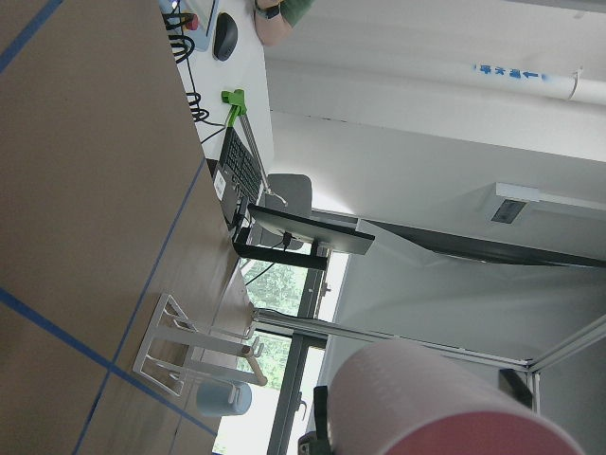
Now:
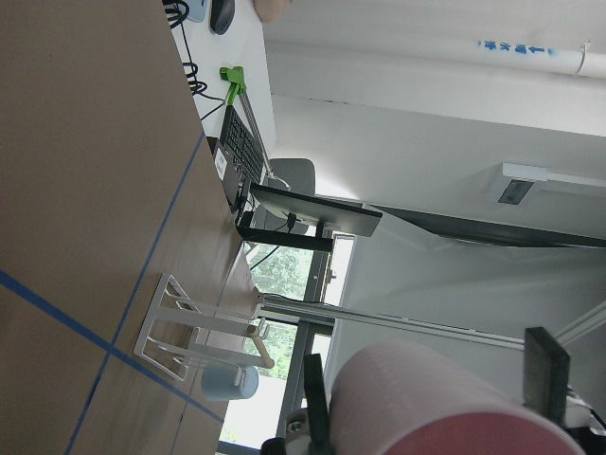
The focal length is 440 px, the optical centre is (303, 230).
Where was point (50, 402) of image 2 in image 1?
[54, 418]
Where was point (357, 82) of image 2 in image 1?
[355, 101]
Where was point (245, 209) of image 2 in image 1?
[242, 225]
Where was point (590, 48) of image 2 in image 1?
[582, 75]
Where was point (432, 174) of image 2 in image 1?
[427, 192]
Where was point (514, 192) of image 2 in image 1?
[507, 212]
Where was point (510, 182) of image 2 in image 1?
[503, 202]
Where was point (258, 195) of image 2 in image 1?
[256, 215]
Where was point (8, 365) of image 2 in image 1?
[18, 384]
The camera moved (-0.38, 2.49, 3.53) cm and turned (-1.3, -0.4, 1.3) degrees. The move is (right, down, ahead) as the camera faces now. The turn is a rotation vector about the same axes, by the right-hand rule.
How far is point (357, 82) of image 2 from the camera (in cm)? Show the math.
Same point in image 1: (355, 101)
Lens distortion: small
Without the rotation = (355, 101) rotated by (1.3, 0.4, -1.3) degrees = (355, 89)
Disparity in y = 89 - 82 = 7 px, too small to triangulate
Depth by eye ≈ 237.8 cm
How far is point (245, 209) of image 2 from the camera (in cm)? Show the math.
Same point in image 1: (242, 225)
Lens distortion: small
Without the rotation = (242, 225) rotated by (1.3, 0.4, -1.3) degrees = (245, 216)
Disparity in y = 216 - 209 = 7 px, too small to triangulate
Depth by eye ≈ 148.5 cm
